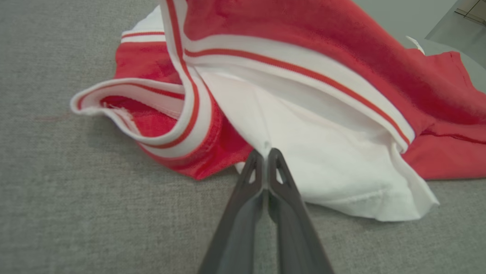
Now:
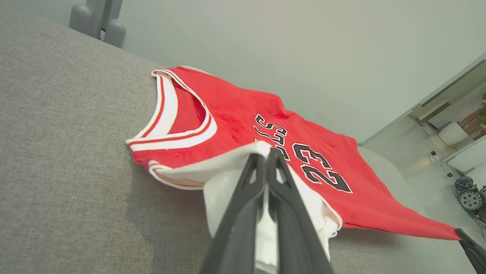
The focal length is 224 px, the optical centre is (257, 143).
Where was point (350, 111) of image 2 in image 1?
[394, 7]
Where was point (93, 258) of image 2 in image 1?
[56, 117]
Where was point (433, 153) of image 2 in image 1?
out of view
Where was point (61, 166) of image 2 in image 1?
[21, 43]
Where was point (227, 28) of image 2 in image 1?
out of view
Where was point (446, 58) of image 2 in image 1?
out of view
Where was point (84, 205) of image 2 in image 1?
[46, 71]
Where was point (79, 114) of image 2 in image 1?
[43, 4]
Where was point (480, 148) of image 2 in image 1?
out of view
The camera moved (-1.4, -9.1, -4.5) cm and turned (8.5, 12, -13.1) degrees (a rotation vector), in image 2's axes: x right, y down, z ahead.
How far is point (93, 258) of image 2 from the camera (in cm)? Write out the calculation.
Same point in image 1: (56, 117)
Lens distortion: too large to triangulate
Depth by eye ≈ 12.9 cm
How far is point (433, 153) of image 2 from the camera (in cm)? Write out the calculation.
Same point in image 1: out of view, so can't triangulate
Depth by eye ≈ 289.2 cm
